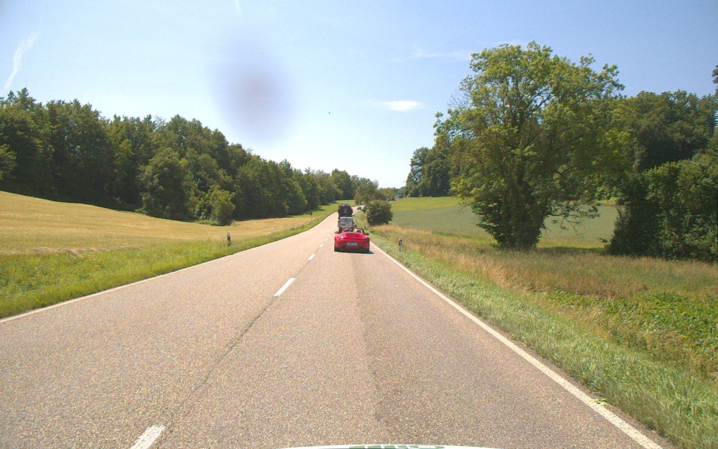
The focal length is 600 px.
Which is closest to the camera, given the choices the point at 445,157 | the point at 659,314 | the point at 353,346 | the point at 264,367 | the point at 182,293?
the point at 264,367

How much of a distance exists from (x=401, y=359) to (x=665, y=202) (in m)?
56.1

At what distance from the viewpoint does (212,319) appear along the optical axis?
30.5 feet

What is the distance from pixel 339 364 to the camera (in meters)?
6.55

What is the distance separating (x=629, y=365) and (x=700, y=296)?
27.0 meters

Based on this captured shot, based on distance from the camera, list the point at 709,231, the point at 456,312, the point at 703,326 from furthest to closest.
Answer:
the point at 709,231 → the point at 703,326 → the point at 456,312

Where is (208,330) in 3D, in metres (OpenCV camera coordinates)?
(-2.18, 1.45, 8.41)

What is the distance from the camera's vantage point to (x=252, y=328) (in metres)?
8.63

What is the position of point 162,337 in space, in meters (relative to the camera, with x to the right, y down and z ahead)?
(-2.64, 1.45, 7.89)

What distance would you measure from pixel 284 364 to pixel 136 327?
3.11 m

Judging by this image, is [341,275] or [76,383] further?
[341,275]

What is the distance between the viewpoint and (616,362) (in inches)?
245

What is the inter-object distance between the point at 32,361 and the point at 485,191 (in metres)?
55.2

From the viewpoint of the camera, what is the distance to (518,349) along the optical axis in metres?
7.68

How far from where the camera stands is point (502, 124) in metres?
61.4

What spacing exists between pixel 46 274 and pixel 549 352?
40.7ft

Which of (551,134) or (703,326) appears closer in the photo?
(703,326)

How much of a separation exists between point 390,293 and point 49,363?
810cm

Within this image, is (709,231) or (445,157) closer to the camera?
(709,231)

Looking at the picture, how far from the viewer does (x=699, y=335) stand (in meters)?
15.6

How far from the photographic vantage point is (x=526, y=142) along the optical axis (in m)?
63.7

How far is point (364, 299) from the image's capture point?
1223 centimetres

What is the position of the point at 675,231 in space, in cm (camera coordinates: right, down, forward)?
(2775, 90, 5402)
